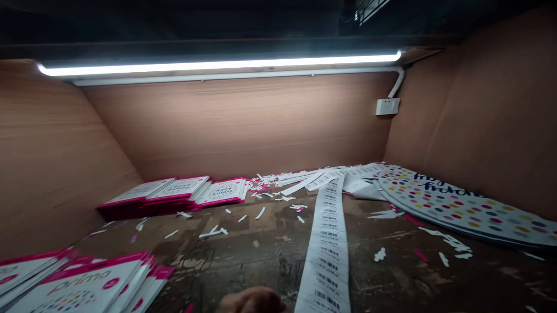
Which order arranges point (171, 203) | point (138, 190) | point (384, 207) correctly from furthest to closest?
point (138, 190)
point (171, 203)
point (384, 207)

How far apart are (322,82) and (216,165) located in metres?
0.662

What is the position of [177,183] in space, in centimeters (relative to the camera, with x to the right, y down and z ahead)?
(-42.3, 14.8, 61.7)

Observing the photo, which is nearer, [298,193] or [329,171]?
[298,193]

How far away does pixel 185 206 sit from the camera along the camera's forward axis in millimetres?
506

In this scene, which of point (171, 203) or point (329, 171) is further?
point (329, 171)

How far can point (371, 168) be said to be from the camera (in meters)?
0.684

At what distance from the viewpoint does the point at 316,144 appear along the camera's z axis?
2.295 ft

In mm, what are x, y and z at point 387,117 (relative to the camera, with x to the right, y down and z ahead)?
(540, -254, 665)

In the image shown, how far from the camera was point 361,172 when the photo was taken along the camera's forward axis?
65.2 centimetres

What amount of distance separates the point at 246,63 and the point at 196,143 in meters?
0.460

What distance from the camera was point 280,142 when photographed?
0.672m

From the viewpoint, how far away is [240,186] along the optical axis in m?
0.619

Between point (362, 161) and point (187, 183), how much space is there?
86.1 cm

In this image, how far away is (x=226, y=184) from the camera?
647 mm

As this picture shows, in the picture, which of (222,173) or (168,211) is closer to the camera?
(168,211)

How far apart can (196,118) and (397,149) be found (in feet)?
3.140

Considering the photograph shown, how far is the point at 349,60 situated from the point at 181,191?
0.834 metres

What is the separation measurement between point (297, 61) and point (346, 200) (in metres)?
0.647

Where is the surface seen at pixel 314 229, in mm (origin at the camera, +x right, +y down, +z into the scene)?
(95, 251, 367)

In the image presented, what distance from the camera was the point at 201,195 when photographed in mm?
588

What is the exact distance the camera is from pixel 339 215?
1.363 feet

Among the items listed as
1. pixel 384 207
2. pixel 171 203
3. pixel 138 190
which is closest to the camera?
pixel 384 207
